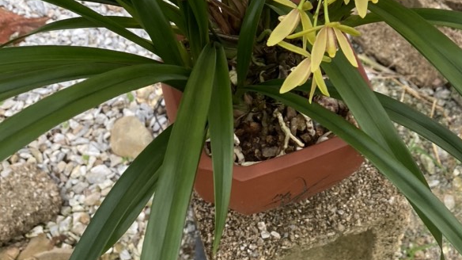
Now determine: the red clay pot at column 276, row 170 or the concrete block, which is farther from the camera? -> concrete block
